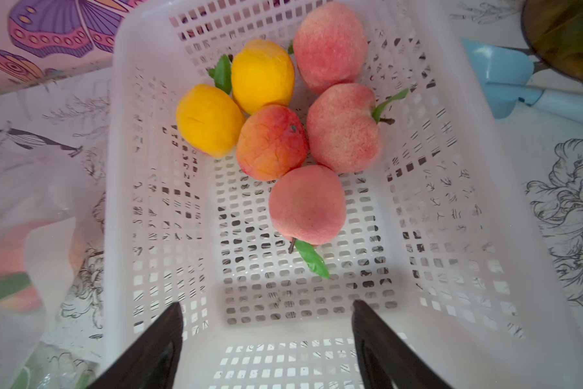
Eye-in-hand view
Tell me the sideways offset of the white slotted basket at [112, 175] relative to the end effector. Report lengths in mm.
Left: 128 millimetres
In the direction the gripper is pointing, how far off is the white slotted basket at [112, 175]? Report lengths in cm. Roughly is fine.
~10 centimetres
